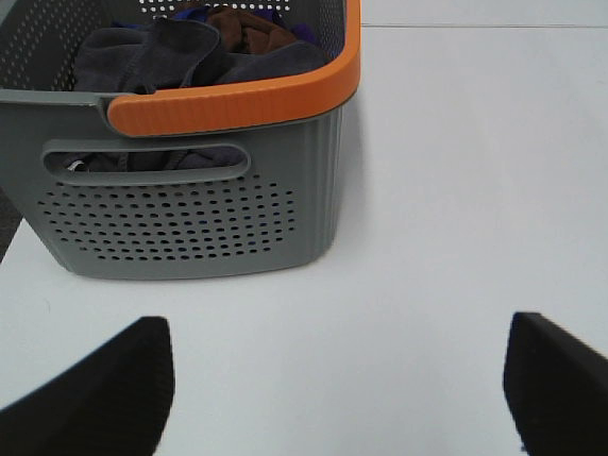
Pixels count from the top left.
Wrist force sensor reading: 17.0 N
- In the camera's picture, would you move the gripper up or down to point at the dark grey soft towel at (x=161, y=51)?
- Up.
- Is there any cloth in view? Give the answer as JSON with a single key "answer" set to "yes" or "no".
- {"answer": "yes"}
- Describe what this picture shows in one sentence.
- A grey plastic basket with an orange rim section or handle holds dark and brown cloths on a white surface, with two dark gripper fingers at the bottom of the view.
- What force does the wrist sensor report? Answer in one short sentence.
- The wrist sensor reports a force of 17.0 N.
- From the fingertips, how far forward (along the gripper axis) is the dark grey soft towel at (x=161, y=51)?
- 15 in.
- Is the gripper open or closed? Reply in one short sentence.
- The gripper looks open, with its two dark fingers far apart.
